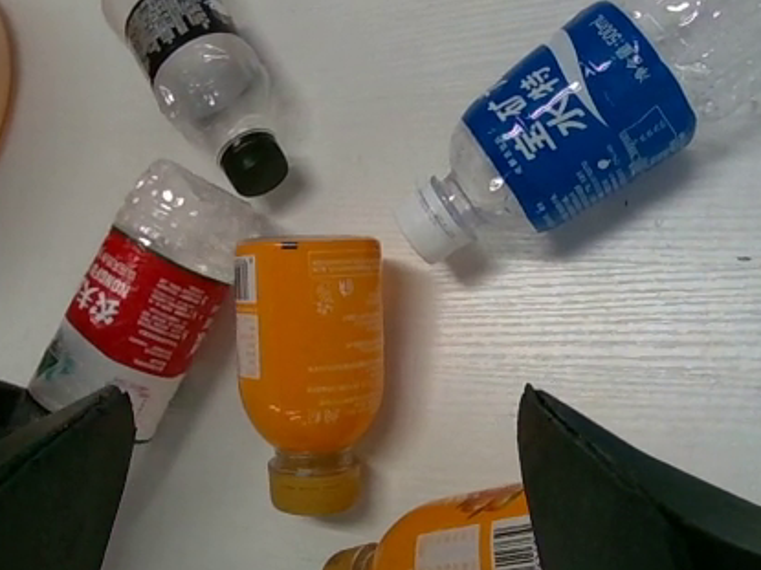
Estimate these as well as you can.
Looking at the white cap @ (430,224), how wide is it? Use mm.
20mm
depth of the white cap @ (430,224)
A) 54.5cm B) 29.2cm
B) 29.2cm
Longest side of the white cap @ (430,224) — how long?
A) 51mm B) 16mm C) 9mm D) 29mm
D) 29mm
